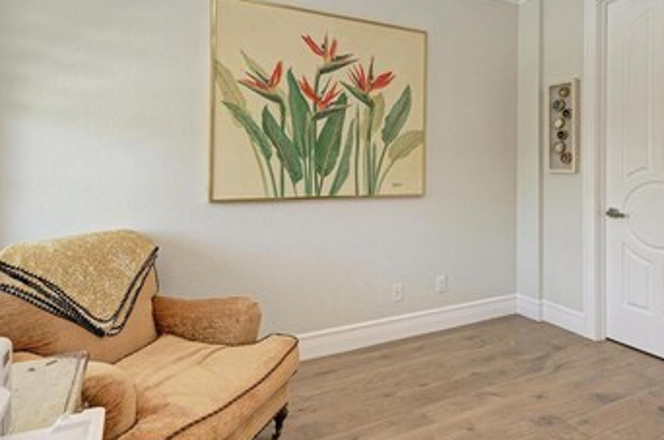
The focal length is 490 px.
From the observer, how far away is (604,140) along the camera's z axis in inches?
119

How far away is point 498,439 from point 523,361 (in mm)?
849

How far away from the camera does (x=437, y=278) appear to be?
11.1ft

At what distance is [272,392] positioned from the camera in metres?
1.95

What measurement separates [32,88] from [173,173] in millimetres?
715

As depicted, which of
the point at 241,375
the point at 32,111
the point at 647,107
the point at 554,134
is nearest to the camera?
the point at 241,375

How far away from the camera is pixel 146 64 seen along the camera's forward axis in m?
2.41

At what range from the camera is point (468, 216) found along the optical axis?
11.3 feet

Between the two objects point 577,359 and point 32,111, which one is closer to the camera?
point 32,111

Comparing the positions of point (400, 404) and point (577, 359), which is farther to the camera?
point (577, 359)

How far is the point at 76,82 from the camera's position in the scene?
7.51ft

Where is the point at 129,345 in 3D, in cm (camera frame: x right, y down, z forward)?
(-80, 49, 211)

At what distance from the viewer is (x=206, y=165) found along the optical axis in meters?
2.60

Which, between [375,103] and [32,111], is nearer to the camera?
[32,111]

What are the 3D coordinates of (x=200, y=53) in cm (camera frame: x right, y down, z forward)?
(-67, -88, 251)

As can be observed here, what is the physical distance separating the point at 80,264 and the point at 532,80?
3045 mm

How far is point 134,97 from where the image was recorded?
241 cm

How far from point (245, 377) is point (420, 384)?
44.8 inches

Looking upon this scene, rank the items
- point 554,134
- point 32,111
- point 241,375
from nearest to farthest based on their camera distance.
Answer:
point 241,375 < point 32,111 < point 554,134

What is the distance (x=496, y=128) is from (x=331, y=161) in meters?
1.38

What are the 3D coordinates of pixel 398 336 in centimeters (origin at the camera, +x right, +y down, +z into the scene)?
(45, 73, 326)

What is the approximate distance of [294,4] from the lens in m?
2.69

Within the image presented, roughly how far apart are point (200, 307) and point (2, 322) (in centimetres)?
71
